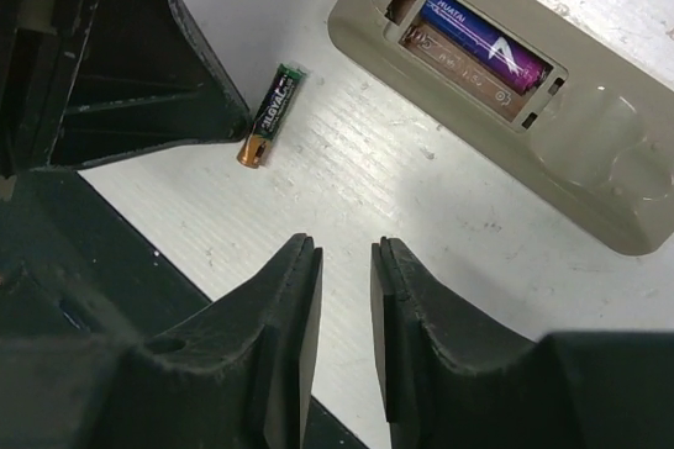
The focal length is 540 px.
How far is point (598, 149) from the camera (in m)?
0.16
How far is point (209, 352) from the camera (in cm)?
6.9
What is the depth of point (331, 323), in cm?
22.1
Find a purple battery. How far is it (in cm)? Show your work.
Location: (514, 63)
Endpoints: (424, 2), (540, 83)
Span in the image = √((540 - 424)² + (83 - 2)²) = 141 px
Actual span ≈ 4.5 cm
Depth = focal length × actual span / span in the image = 540 × 4.5 / 141 = 17.2 cm
